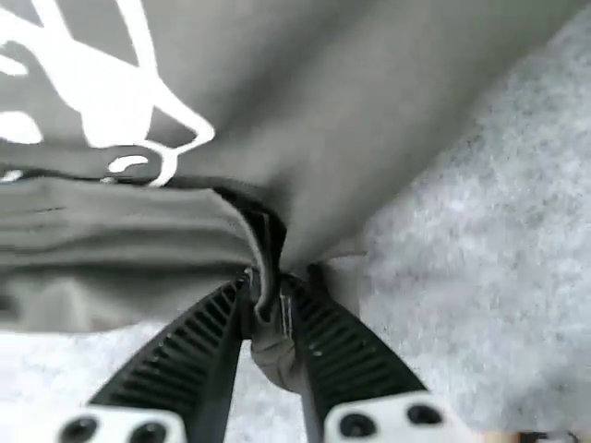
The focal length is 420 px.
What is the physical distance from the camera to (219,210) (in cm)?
14.3

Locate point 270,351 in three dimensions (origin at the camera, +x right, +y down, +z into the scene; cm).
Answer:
(-0.5, 4.5, 13.9)

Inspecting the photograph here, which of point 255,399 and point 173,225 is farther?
point 255,399

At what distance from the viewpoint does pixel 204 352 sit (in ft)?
0.31

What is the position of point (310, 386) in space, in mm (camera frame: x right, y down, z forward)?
(5, 34, 85)

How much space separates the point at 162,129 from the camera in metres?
0.13

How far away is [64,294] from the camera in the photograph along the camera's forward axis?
0.498 ft

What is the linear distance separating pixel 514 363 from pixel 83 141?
191 millimetres

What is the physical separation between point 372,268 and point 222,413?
0.08 meters

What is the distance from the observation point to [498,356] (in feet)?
0.59

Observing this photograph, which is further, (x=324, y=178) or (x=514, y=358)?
(x=514, y=358)

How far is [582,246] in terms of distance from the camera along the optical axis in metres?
0.16

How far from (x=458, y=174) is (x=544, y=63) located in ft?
0.14

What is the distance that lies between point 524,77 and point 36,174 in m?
0.16

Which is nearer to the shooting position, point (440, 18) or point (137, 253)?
point (440, 18)

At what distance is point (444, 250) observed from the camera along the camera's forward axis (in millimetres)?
161

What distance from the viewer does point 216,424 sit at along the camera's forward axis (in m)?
0.09

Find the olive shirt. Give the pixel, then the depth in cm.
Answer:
[305, 138], 13.2 cm
